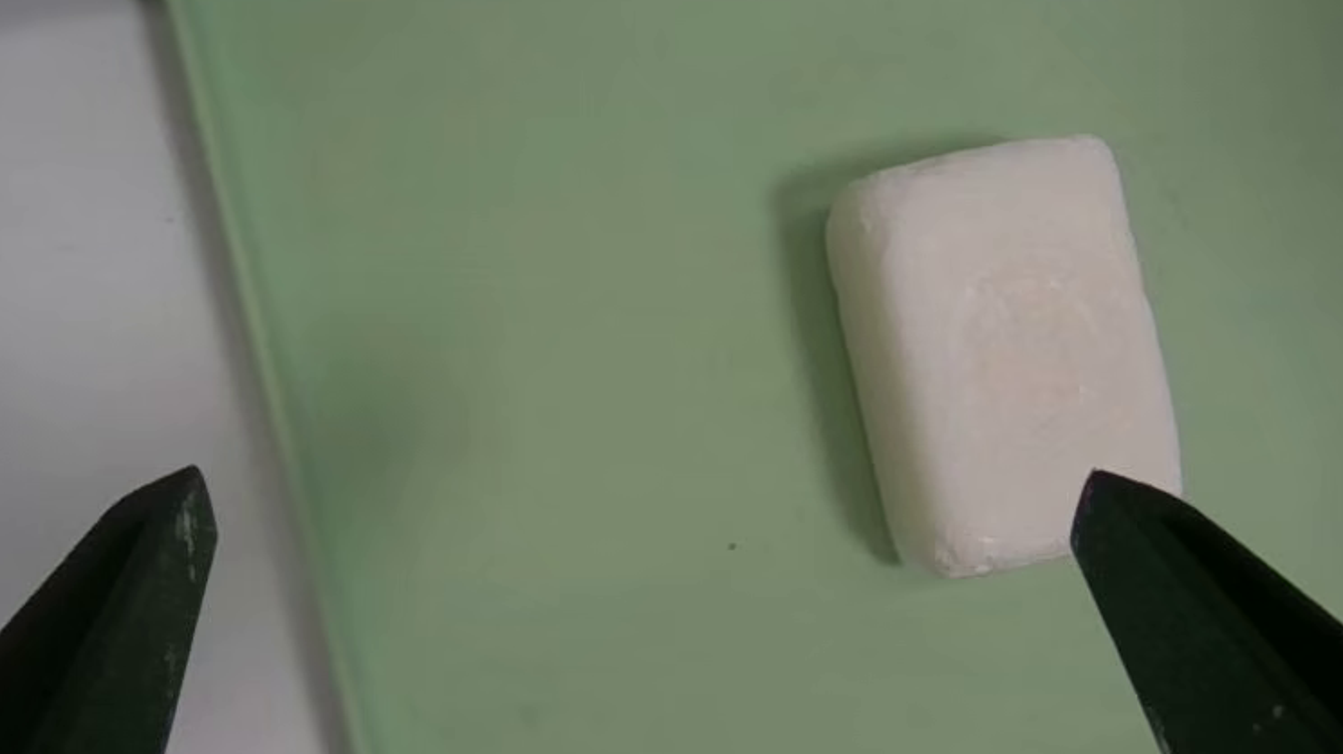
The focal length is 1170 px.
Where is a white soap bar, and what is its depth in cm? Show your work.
Position in the image: (1002, 354)
Endpoints: (960, 152), (1050, 557)
Span in the image = √((1050 - 960)² + (557 - 152)²) = 415 px
Actual span ≈ 8.5 cm
Depth = focal length · actual span / span in the image = 1170 · 8.5 / 415 = 24.0 cm
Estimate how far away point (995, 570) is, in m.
0.240
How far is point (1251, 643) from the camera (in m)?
0.092
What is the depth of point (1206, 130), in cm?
27.4
